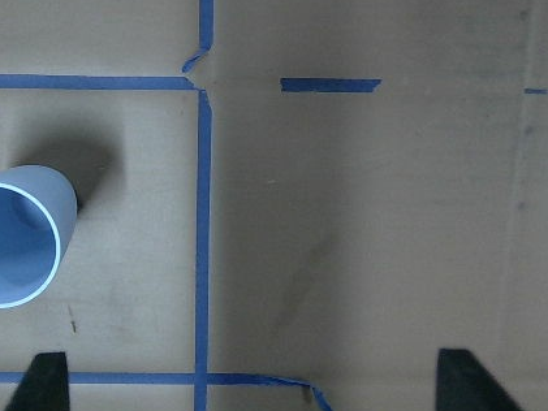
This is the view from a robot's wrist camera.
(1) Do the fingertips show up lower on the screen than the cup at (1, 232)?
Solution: yes
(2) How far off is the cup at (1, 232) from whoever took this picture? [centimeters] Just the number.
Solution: 44.0
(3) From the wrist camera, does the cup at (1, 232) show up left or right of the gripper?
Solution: left
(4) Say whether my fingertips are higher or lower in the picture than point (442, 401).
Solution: higher
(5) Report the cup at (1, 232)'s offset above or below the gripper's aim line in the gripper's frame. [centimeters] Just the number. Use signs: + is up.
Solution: -3.9
